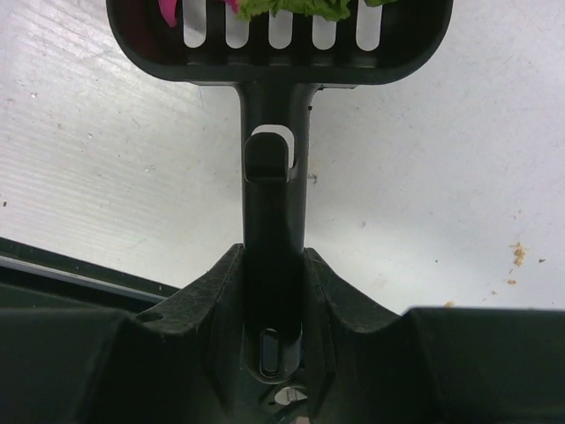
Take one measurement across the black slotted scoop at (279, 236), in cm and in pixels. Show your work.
Actual span ~ 13.4 cm
Edge pixels: (279, 18), (279, 382)
Span in pixels = 382 - 18 = 364 px
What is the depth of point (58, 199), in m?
0.18
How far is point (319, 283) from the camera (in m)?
0.10
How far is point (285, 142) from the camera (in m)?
0.11
